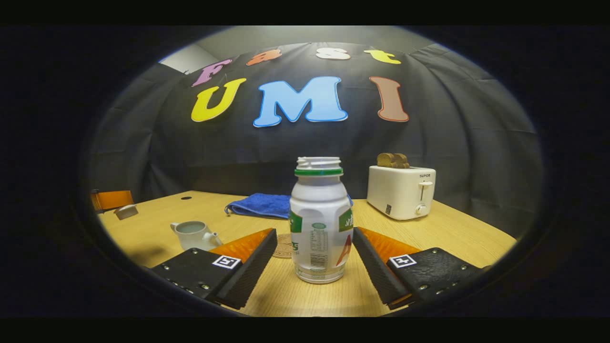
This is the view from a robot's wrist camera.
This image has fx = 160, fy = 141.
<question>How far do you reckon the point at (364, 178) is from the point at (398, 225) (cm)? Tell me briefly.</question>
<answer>Looks like 28.8 centimetres.</answer>
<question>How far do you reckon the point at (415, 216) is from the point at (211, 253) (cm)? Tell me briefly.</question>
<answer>Looks like 44.5 centimetres.</answer>
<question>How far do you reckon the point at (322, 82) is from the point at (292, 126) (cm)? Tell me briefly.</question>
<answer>Looks like 26.1 centimetres.</answer>
